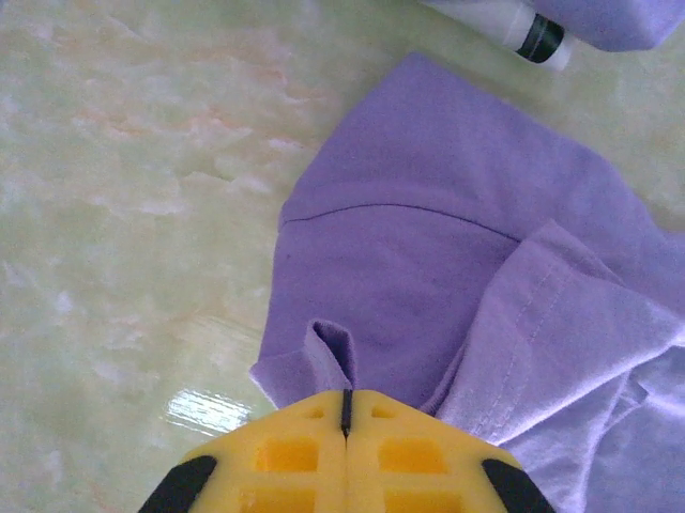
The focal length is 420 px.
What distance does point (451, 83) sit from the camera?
0.22 meters

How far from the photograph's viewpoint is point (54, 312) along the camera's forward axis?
21.2 centimetres

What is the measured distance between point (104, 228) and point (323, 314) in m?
0.12

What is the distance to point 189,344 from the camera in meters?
0.22

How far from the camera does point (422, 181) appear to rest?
21.8 centimetres

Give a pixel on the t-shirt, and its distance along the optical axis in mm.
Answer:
(428, 278), 212 mm

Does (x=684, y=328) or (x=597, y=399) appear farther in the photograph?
(x=597, y=399)

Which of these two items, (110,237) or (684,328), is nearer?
(684,328)

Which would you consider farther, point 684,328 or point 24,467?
point 24,467

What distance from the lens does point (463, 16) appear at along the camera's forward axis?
0.21 m

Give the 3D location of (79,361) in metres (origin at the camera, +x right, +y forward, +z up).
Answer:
(-0.136, 0.215, -0.055)

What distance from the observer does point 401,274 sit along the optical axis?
21.1cm

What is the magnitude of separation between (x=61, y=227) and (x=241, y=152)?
9.7 centimetres

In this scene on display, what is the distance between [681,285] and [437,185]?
0.14 meters

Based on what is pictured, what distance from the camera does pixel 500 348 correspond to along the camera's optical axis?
18.5 centimetres

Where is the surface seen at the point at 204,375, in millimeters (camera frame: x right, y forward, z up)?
(-73, 223, -64)

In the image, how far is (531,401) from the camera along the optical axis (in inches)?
7.07

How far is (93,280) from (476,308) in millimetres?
193
